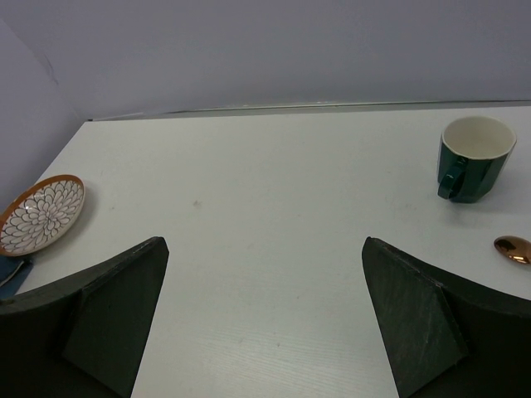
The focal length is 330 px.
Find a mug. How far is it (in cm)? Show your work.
Position in the image: (473, 158)
Opposite edges: (448, 199), (489, 117)
Size in pixels = √((489 − 448)² + (199 − 117)²) = 92 px
Physical size ≈ 11.8 cm
Distance = focal length × physical size ÷ size in pixels = 330 × 11.8 ÷ 92 = 42.3 cm
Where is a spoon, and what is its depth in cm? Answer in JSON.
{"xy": [514, 247], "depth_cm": 42.2}
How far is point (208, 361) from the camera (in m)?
0.43
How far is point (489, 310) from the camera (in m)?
0.06
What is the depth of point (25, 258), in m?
0.64
